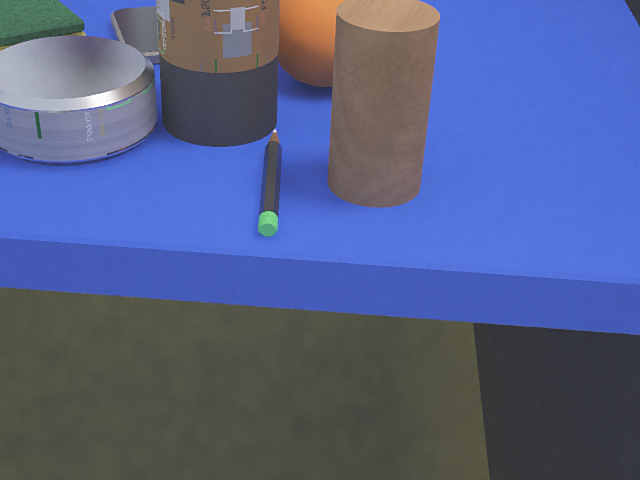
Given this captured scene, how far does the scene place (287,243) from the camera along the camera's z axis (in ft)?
1.339

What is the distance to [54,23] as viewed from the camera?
512 millimetres

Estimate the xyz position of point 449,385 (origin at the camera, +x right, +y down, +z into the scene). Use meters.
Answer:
(0.234, 0.263, 1.722)

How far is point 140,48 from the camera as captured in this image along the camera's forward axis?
21.91 inches

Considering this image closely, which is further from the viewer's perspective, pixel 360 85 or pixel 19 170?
pixel 19 170

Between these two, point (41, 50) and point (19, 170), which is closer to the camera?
point (19, 170)

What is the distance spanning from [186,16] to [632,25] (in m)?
0.344

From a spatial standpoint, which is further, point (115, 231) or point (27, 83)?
point (27, 83)

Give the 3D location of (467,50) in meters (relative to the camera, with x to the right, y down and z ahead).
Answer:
(0.092, -0.119, 0.597)

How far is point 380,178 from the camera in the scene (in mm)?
427

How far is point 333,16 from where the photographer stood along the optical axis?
50.3cm

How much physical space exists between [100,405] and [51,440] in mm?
107

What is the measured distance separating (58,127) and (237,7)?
9.9 cm

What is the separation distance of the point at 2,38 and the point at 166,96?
0.314 ft

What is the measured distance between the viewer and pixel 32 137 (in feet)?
1.453

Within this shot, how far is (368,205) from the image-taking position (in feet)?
1.428

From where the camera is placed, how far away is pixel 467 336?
1841mm
